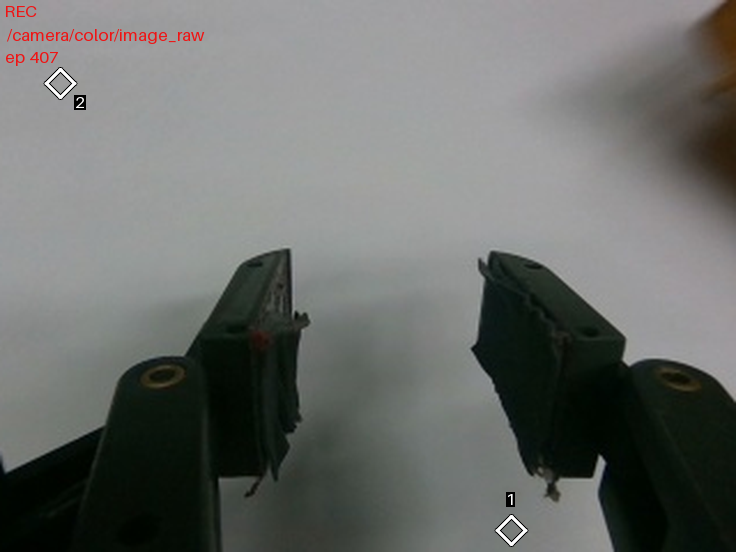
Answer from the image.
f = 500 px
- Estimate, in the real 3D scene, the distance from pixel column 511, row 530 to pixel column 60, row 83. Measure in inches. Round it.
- 8 inches or so.
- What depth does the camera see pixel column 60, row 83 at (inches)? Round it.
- Approximately 7 inches.
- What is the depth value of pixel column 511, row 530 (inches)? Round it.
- Roughly 5 inches.
